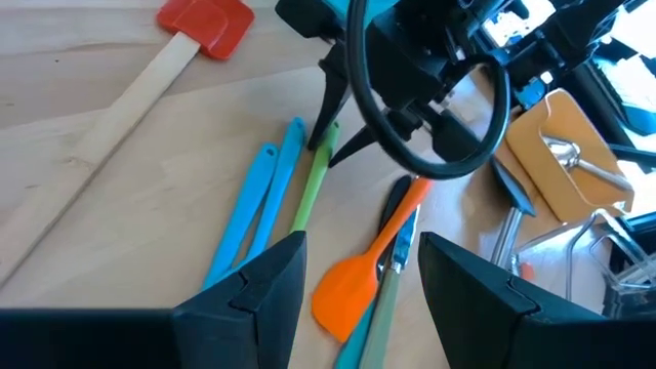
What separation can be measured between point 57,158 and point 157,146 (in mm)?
55

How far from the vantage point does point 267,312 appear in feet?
0.210

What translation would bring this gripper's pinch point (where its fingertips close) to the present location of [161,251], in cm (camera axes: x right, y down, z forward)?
(-11.3, 2.0, 9.1)

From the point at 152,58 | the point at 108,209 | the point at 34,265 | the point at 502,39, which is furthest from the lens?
the point at 502,39

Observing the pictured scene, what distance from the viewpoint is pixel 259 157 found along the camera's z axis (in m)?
0.259

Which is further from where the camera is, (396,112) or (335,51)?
(335,51)

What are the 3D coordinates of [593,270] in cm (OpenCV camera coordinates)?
(40.9, 12.8, 51.0)

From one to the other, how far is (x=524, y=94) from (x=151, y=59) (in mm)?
605

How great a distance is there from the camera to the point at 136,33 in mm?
255

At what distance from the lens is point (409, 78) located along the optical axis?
205 millimetres

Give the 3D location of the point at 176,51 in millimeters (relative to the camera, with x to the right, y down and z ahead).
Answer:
(-123, -108, 262)

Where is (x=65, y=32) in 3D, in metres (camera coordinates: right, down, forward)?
(-0.183, -0.107, 0.226)

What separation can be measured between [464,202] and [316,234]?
8.57 inches

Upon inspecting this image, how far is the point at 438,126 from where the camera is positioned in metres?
0.236

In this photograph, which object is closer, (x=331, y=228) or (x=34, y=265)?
(x=34, y=265)

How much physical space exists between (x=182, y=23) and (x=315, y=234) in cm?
20.5

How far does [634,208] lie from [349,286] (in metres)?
0.505

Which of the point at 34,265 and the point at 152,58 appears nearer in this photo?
the point at 34,265

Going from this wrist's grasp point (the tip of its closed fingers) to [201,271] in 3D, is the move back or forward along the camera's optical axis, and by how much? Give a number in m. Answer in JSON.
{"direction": "forward", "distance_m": 0.099}

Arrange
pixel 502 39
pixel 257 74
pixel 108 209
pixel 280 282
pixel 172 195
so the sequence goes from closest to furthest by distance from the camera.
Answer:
pixel 280 282 < pixel 108 209 < pixel 172 195 < pixel 257 74 < pixel 502 39

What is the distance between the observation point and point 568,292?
0.436 metres

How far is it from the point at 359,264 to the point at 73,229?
189 millimetres

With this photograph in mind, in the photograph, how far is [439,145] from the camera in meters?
0.252

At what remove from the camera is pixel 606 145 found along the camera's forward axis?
53.9 centimetres

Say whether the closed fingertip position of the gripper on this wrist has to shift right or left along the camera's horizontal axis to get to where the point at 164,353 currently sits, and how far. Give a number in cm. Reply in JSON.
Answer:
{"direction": "left", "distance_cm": 2.8}

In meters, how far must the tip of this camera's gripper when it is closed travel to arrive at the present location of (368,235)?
0.189

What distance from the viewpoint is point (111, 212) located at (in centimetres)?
19.5
